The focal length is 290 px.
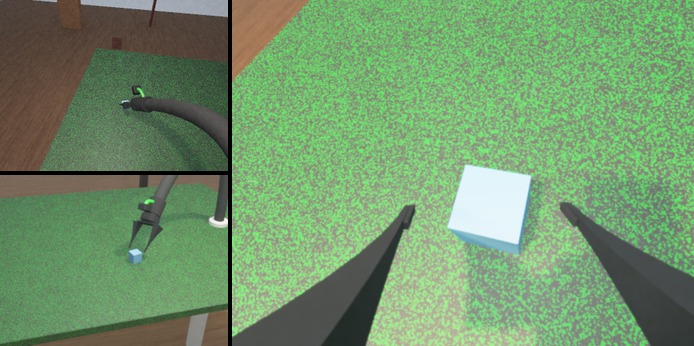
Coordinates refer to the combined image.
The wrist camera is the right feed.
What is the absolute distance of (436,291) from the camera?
177mm

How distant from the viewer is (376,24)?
0.965 ft

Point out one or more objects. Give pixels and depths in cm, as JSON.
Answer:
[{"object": "cube", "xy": [491, 208], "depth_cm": 15.2}]

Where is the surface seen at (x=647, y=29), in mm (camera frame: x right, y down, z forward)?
(148, -115, 226)

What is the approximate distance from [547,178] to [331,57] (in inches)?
9.53

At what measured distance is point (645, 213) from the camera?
171 millimetres

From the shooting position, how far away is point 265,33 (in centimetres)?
177.3

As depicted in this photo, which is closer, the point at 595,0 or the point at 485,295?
the point at 485,295

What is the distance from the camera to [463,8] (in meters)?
0.28

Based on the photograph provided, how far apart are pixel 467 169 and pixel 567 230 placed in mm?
73

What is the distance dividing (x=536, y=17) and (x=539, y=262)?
212mm

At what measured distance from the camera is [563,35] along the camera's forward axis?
24.0 centimetres

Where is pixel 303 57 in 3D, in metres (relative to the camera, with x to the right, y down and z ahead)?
(-0.165, -0.119, 0.294)

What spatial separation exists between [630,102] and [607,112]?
0.70 inches

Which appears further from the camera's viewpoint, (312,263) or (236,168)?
(236,168)

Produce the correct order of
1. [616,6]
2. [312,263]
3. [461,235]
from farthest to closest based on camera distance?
[616,6]
[312,263]
[461,235]

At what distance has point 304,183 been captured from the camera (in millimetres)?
229

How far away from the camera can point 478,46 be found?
0.832 ft
